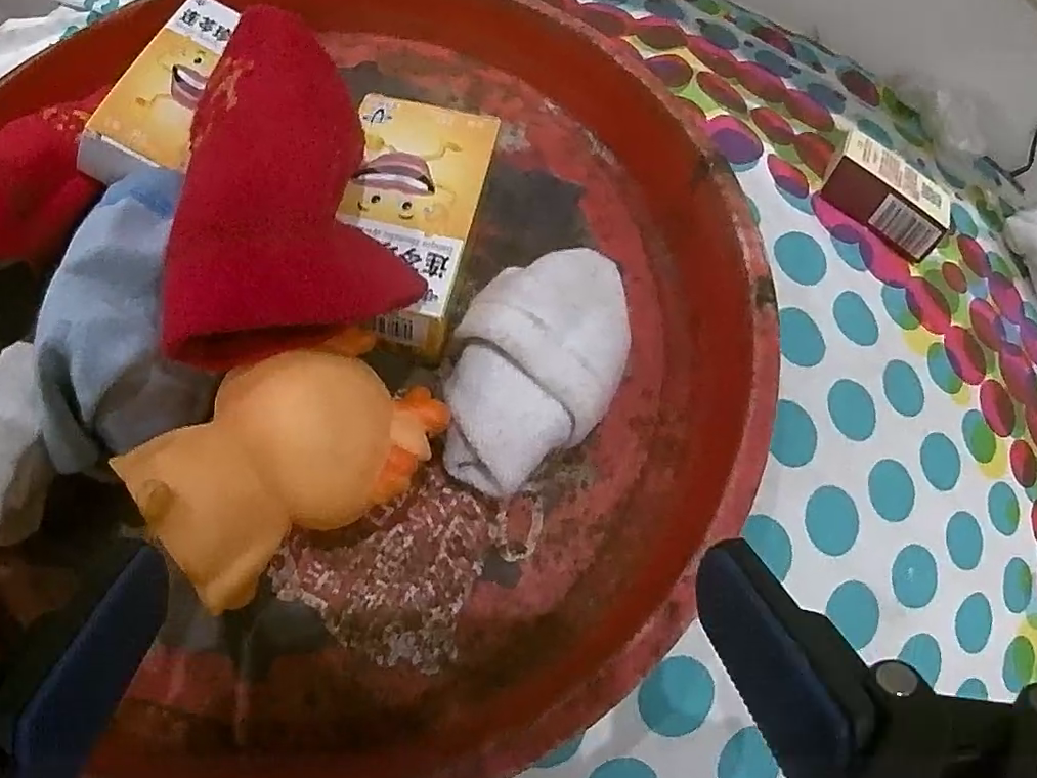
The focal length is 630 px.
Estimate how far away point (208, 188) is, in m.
0.138
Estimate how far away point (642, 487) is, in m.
0.179
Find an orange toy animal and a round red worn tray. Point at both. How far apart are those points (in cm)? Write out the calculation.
Orange toy animal: at (306, 441), depth ≈ 14.1 cm
Round red worn tray: at (408, 658), depth ≈ 15.7 cm
Difference across the image ≈ 6.6 cm
Depth difference = 15.7 − 14.1 = 1.6 cm
Distance = √(difference across the image² + depth difference²) = √(6.6² + 1.6²) = 6.8 cm
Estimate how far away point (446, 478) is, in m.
0.180
